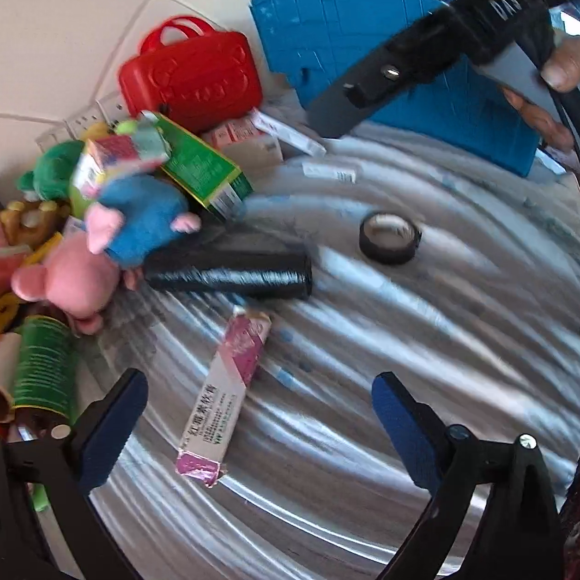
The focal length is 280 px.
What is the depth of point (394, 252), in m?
0.207
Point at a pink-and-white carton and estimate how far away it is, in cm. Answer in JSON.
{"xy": [212, 420], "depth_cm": 16.4}
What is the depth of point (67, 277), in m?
0.206
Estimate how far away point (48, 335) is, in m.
0.198
